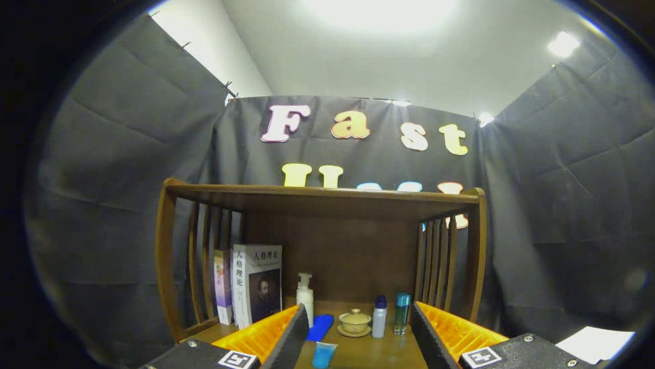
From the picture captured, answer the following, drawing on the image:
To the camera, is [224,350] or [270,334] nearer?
[224,350]

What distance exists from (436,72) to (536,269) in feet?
7.845

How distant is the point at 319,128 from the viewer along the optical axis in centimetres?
125.7

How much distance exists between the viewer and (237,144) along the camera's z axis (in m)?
1.179

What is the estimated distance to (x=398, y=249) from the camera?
22.90 inches

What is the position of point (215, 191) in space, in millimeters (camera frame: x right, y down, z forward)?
(-183, 8, 329)

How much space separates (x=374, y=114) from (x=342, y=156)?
41.2cm

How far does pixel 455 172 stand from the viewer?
1103 mm

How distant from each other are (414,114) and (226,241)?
52.22 inches

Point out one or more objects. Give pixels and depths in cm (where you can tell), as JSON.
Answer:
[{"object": "booth wall", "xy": [121, 183]}, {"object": "cabinet", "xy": [351, 258], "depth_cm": 59.4}, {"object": "bottles", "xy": [379, 317], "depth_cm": 41.9}]

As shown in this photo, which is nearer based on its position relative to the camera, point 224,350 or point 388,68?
point 224,350

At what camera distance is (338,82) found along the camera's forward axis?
2512 mm

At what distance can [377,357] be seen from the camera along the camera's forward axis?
0.315 m

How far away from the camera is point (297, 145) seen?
1.212 m

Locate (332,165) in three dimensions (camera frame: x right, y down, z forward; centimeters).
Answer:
(2.5, -11.4, 115.5)

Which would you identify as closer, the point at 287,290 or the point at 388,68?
the point at 287,290

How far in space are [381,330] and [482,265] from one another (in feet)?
1.123

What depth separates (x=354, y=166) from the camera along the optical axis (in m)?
1.144
